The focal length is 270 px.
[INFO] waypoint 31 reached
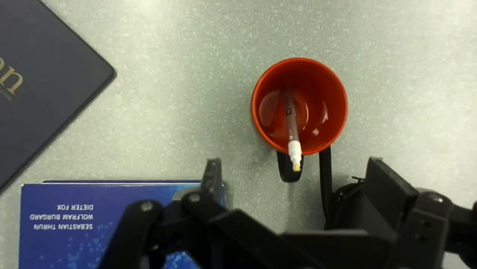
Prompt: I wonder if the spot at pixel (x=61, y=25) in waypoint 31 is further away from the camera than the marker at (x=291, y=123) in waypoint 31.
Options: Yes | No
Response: Yes

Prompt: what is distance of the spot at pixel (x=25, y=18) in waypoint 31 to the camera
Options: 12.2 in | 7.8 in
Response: 12.2 in

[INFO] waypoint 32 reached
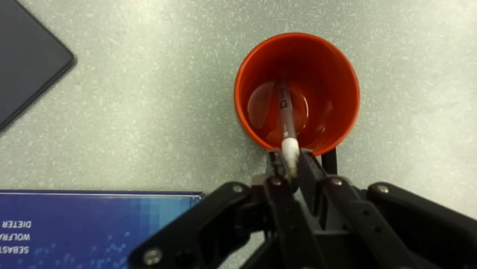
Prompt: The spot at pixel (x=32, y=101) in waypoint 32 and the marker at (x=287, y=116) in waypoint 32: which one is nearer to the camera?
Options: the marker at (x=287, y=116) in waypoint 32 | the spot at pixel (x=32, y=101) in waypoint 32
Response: the marker at (x=287, y=116) in waypoint 32

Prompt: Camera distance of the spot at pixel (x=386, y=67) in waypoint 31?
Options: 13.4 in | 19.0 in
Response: 13.4 in

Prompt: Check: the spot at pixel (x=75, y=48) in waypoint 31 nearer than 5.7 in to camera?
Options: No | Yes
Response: No

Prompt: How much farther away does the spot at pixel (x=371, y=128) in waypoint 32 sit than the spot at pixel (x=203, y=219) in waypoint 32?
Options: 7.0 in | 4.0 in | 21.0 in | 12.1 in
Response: 7.0 in

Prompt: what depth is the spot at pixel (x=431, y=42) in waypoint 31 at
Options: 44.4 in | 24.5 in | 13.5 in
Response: 13.5 in

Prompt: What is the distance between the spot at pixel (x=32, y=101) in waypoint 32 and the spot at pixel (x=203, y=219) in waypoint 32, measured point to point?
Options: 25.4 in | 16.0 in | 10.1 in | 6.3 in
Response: 10.1 in

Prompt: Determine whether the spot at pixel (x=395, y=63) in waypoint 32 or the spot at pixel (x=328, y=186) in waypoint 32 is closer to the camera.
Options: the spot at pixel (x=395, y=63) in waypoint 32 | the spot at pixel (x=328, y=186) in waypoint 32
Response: the spot at pixel (x=328, y=186) in waypoint 32

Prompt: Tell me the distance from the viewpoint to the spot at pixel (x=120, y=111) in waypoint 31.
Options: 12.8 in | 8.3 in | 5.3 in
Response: 12.8 in

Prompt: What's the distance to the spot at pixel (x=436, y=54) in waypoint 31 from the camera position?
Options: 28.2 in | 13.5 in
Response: 13.5 in

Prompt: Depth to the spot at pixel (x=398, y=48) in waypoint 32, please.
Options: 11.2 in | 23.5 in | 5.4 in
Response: 11.2 in

